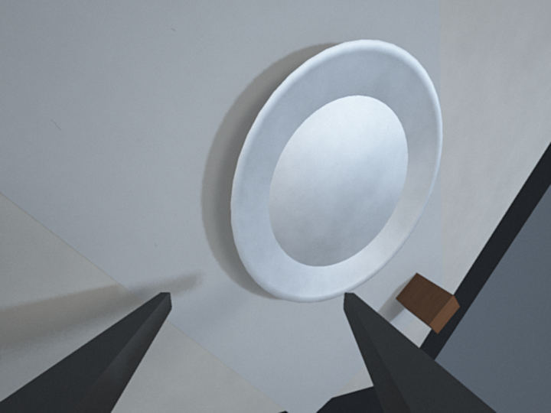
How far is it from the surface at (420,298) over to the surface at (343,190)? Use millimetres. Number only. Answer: 231
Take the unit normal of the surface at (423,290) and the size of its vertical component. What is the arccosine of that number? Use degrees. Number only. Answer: 90
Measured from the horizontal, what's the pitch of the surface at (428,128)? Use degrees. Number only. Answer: 22
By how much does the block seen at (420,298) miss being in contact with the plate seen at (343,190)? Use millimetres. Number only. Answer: 110
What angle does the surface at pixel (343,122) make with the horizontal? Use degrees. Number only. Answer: 0
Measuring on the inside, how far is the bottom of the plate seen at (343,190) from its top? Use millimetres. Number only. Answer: 12
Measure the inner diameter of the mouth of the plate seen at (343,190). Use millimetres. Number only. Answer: 223
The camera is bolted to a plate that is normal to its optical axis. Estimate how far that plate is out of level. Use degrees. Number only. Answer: 34
